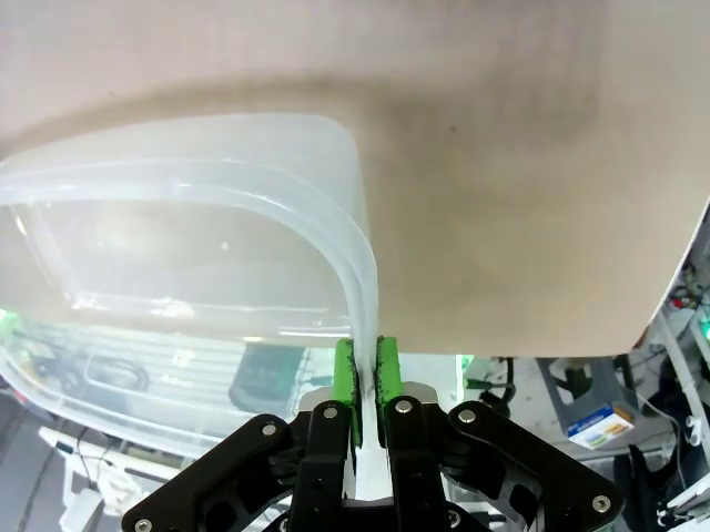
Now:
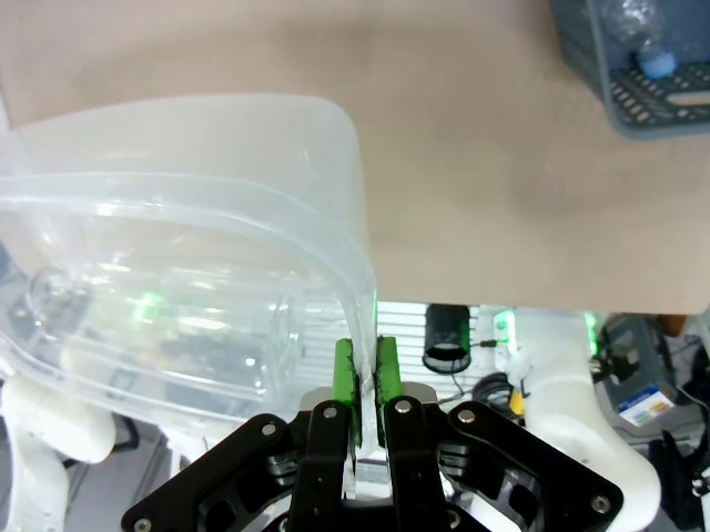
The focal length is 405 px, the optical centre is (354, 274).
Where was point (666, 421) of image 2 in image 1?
[630, 437]
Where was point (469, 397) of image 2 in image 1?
hidden
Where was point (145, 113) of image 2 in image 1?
out of view
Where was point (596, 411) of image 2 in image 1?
hidden
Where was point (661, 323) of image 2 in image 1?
hidden
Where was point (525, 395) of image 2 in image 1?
hidden
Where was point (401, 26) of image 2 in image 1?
out of view
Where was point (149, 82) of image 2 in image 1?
out of view
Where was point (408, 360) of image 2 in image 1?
hidden
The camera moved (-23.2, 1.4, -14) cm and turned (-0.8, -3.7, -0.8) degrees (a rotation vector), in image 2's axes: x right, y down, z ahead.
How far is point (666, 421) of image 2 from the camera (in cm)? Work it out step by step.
Same point in image 1: (630, 437)
Lens distortion: too large to triangulate
Estimated depth ≈ 193.3 cm
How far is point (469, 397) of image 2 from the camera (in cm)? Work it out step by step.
Same point in image 1: hidden, so can't triangulate
Estimated depth ≈ 84.5 cm
